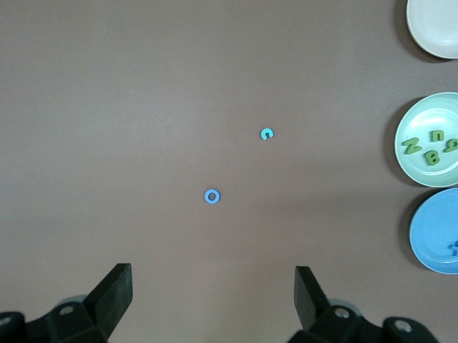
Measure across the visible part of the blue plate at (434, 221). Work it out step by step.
Real size ≈ 17.4 cm
Edge pixels: (434, 195), (434, 270)
Apparent size = 270 - 195 = 75 px
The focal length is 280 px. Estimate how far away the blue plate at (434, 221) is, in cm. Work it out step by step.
Depth = focal length × real size / apparent size = 280 × 17.4 / 75 = 65.0 cm
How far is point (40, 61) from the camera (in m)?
0.595
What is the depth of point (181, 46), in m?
0.585
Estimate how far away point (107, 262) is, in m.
0.653
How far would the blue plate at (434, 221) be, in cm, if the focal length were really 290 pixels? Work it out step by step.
Depth = focal length × real size / apparent size = 290 × 17.4 / 75 = 67.3 cm
